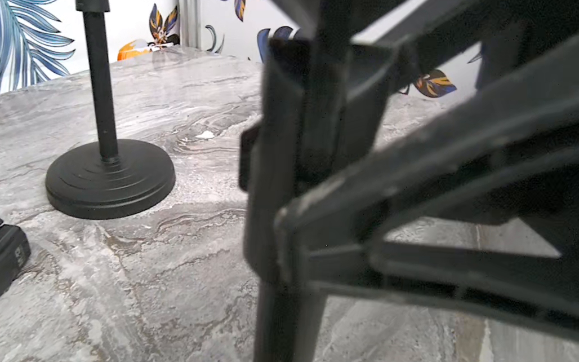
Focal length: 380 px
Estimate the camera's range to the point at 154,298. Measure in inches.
Depth: 8.8 in.
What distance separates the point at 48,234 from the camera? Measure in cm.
26.0 cm.
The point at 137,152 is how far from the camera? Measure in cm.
It's 34.4 cm away.
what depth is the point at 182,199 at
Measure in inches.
Depth: 12.6 in.
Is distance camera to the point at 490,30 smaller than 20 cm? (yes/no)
Yes.
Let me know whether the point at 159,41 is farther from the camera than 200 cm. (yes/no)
No.
